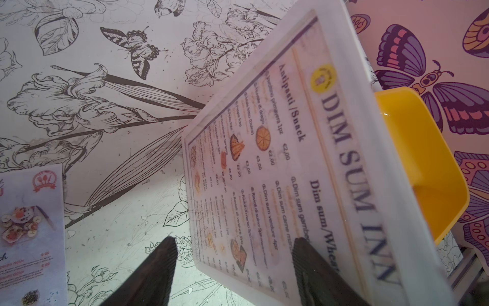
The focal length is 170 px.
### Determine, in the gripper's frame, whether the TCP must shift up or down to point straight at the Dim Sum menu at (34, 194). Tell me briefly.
It's down.

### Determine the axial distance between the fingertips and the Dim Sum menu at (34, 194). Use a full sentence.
To be level with the Dim Sum menu at (34, 194), the gripper must still advance 8.3 cm.

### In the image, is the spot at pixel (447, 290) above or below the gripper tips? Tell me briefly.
The spot at pixel (447, 290) appears below the gripper tips in the image.

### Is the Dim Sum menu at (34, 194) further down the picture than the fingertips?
No.

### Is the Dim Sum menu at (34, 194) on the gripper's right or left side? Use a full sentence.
To bring the tool in line with the Dim Sum menu at (34, 194), nudge it left.

